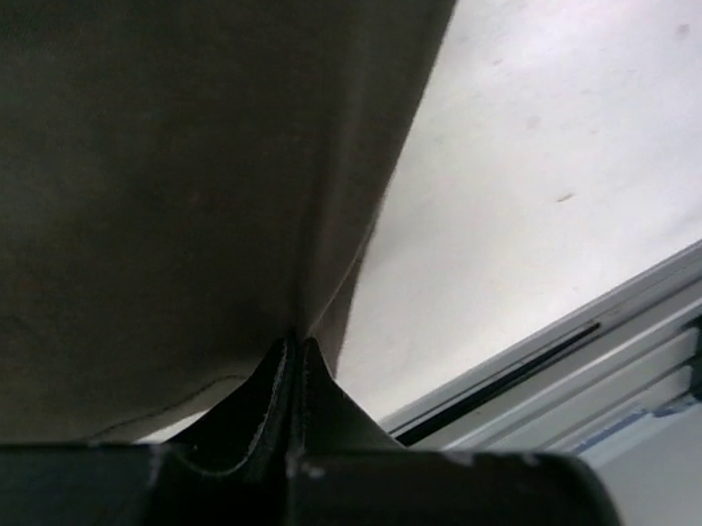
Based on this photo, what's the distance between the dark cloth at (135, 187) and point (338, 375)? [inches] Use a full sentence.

The dark cloth at (135, 187) and point (338, 375) sit about 3.7 in from each other.

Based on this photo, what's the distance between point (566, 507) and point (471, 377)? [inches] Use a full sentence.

Point (566, 507) and point (471, 377) sit about 7.4 in from each other.

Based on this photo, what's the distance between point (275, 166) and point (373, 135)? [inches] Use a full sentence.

Point (275, 166) and point (373, 135) sit about 1.1 in from each other.

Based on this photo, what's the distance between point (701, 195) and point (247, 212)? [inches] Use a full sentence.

Point (701, 195) and point (247, 212) sit about 7.0 in from each other.

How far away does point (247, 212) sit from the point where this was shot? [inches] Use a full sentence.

Measured from the camera, point (247, 212) is 5.5 in away.

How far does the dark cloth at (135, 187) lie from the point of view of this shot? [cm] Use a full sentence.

In this image, the depth of the dark cloth at (135, 187) is roughly 12.5 cm.

